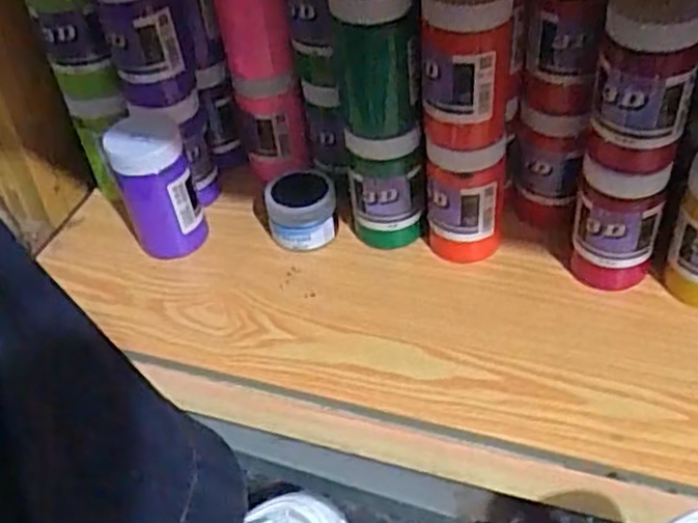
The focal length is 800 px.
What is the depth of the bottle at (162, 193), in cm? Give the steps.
Opposite edges: (130, 114), (185, 255)
Physical span: about 13.0 cm
Span in the image = sqrt((185 - 130)^2 + (255 - 114)^2) = 151 px
Depth = focal length * physical span / span in the image = 800 * 13.0 / 151 = 68.9 cm
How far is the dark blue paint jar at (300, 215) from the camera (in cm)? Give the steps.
Opposite edges: (300, 170), (300, 251)
Physical span: about 7.1 cm
Span in the image = 251 - 170 = 81 px
Depth = focal length * physical span / span in the image = 800 * 7.1 / 81 = 70.1 cm
